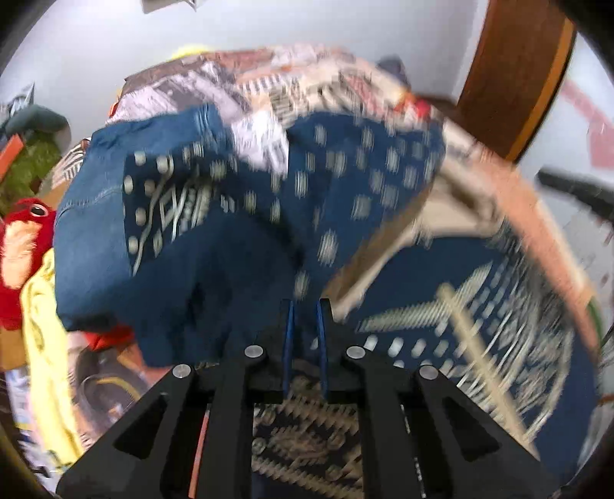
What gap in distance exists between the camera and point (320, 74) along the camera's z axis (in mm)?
417

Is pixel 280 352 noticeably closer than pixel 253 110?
Yes

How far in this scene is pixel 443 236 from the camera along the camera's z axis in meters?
0.216

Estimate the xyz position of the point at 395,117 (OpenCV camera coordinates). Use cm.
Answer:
(18.6, -27.8, 42.4)

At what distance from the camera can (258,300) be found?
0.560 ft

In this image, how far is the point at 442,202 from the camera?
22.8cm

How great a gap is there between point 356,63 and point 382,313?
2.096 ft

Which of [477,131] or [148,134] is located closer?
[148,134]

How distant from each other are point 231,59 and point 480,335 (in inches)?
28.37

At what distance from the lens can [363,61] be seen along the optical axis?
53.2 cm

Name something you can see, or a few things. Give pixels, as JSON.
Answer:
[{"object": "wooden door", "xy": [514, 76]}, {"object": "red plush toy", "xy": [23, 237]}, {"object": "yellow garment", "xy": [41, 326]}]

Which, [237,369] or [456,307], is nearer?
[237,369]

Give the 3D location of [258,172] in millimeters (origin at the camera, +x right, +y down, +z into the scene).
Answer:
(-40, -59, 177)

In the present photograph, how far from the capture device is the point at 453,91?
1.469 meters

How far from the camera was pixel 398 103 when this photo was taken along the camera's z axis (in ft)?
1.460

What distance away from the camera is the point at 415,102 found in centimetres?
45.9

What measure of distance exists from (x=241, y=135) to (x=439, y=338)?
1.196 ft

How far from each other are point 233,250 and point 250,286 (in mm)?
30
